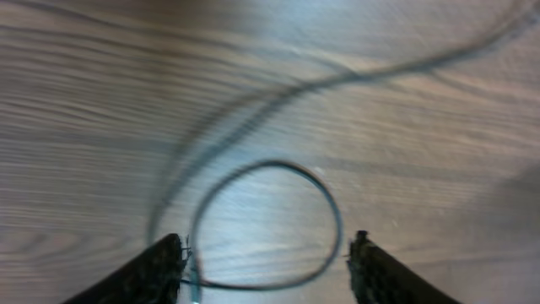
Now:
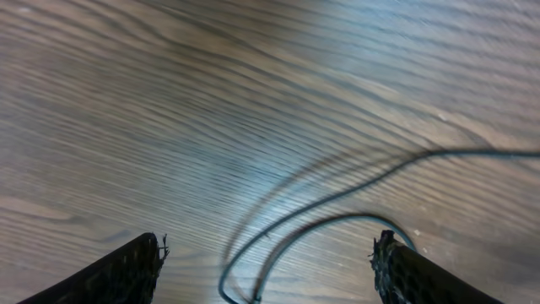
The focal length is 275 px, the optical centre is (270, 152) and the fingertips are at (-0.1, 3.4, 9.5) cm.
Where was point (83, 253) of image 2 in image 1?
[6, 269]
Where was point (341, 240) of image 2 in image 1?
[252, 193]
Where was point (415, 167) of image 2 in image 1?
[292, 108]
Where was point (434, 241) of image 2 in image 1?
[337, 174]
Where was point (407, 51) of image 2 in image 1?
out of view
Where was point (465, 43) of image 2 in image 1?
out of view
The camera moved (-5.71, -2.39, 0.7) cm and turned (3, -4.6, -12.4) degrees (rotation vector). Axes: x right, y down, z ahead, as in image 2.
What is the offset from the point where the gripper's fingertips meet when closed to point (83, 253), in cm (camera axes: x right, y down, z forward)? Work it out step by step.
In image 1: (6, 269)
Lens distortion: small
Without the rotation = (6, 269) rotated by (-3, 4.6, 12.4) degrees = (23, 223)
Parallax in x = 23 - 83 = -60 px
Pixels from centre = 23 - 270 = -247 px
Depth = (focal length * move right - pixels from centre * move ahead) / parallax = (275 * (-5.71) - (-247) * 0.7) / (-60) = (-1570.25 - (-172.9)) / (-60) = -1397.35 / (-60) = 23.3 cm
Right of the camera ~ -16.1 cm
Down from the camera ~ 8.7 cm
Offset = (right, down, depth) - fingertips = (-16.1, 8.7, 23.3) - (-0.1, 3.4, 9.5) = (-16.0, 5.3, 13.8) cm
Between the fingers? no
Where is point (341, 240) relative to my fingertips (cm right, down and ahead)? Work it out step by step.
In image 1: (252, 193)
Lens distortion: small
Without the rotation = (252, 193) rotated by (-3, 4.6, 12.4) degrees = (264, 205)
Parallax in x = 264 - 341 = -77 px
Pixels from centre = 264 - 270 = -6 px
Depth = (focal length * move right - pixels from centre * move ahead) / parallax = (275 * (-5.71) - (-6) * 0.7) / (-77) = (-1570.25 - (-4.2)) / (-77) = -1566.05 / (-77) = 20.3 cm
Right of the camera = (x - centre x) * depth / focal length = (341 - 270) * 20.3 / 275 = 5.2 cm
Down from the camera = (y - centre y) * depth / focal length = (240 - 152) * 20.3 / 275 = 6.5 cm
Offset = (right, down, depth) - fingertips = (5.2, 6.5, 20.3) - (-0.1, 3.4, 9.5) = (5.3, 3.1, 10.8) cm
Between the fingers? no
